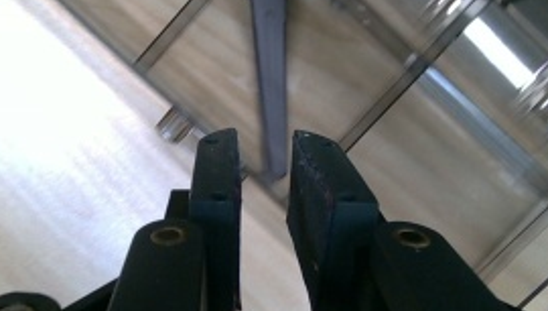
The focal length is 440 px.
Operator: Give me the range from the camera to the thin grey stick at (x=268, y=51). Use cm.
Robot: 16.2 centimetres
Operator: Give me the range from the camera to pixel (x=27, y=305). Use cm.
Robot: 5.9 centimetres
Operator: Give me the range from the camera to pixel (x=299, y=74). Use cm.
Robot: 16.6 centimetres
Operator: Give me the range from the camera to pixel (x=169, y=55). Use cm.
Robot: 16.2 centimetres
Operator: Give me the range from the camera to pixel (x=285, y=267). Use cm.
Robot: 17.2 centimetres
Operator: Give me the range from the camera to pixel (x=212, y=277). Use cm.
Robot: 7.9 centimetres
